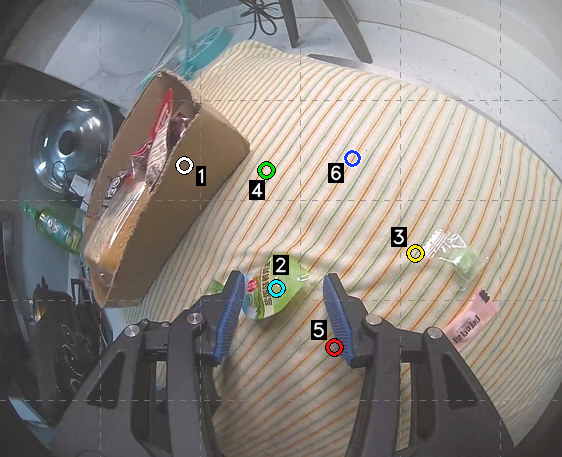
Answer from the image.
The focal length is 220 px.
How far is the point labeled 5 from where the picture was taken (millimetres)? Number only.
119
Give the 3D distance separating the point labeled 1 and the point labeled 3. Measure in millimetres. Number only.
156
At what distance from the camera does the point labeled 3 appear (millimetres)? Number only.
106
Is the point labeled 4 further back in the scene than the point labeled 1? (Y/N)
Y.
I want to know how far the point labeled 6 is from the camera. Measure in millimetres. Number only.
133
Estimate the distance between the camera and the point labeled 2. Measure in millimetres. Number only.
122
